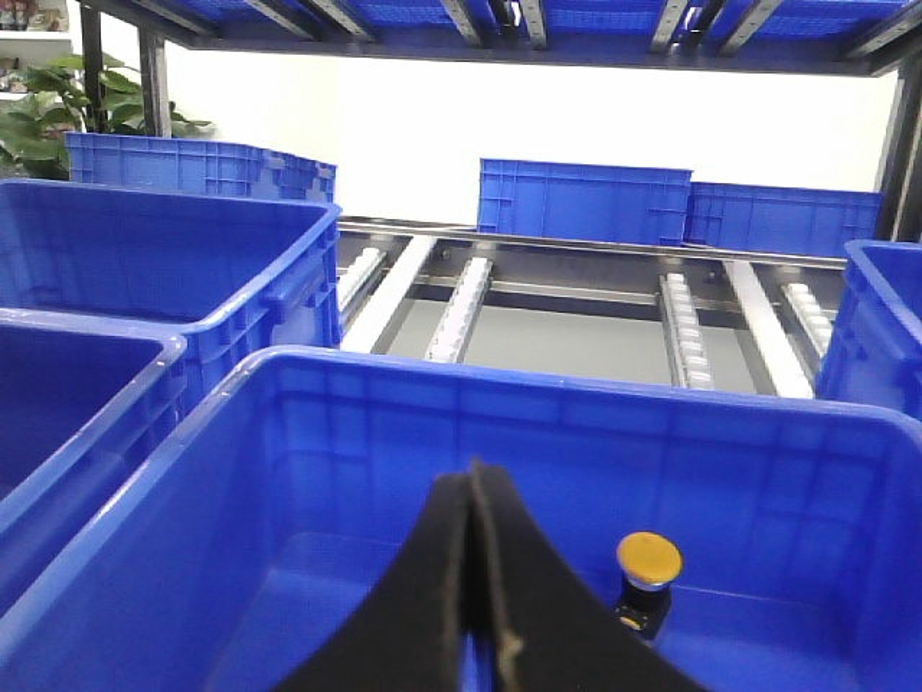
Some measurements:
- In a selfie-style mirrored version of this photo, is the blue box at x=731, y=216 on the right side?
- No
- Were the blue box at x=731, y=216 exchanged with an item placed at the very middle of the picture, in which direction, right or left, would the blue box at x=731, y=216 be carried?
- Left
